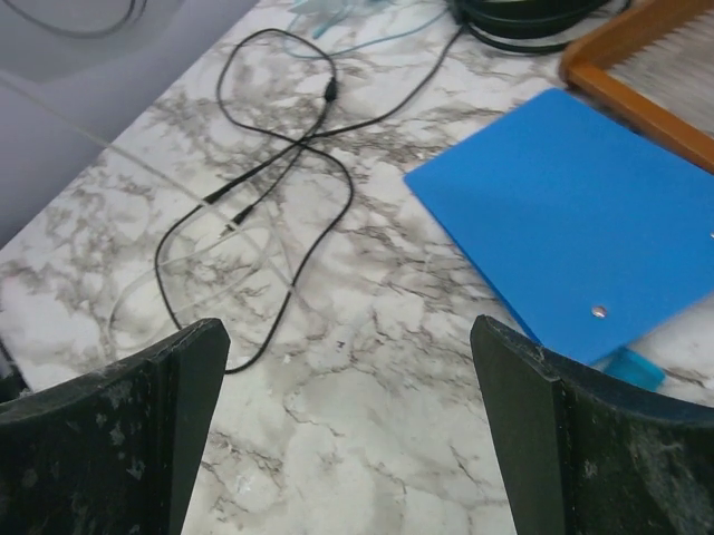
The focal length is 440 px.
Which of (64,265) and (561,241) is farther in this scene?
(64,265)

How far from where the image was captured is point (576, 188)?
32.7 cm

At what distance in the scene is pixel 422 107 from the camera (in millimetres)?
448

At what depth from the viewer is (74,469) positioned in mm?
73

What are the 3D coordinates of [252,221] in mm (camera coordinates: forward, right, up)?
(445, -110, 50)

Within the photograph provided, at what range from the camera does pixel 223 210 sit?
471 millimetres

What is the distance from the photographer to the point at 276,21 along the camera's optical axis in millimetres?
655

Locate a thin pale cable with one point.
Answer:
(195, 254)

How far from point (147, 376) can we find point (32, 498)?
3.5 centimetres

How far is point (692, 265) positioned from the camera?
0.865 feet

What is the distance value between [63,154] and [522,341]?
739mm

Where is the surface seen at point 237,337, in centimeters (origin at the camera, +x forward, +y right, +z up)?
(37.7, -10.6, -5.7)

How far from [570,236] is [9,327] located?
1.924 ft

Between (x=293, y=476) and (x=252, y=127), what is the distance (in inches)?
15.80

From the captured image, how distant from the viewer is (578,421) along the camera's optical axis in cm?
7.6

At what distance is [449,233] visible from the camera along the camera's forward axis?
0.353 metres

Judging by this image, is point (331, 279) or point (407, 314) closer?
point (407, 314)

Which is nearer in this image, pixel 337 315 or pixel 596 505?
pixel 596 505
